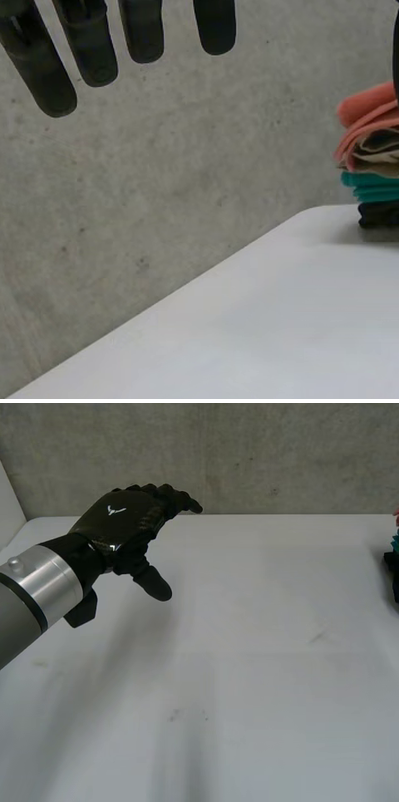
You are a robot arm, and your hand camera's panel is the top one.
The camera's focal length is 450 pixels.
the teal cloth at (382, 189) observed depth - 0.627 m
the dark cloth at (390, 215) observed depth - 0.626 m
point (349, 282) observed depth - 0.582 m
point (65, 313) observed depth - 0.679 m
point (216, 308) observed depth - 0.654 m
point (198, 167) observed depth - 0.844 m
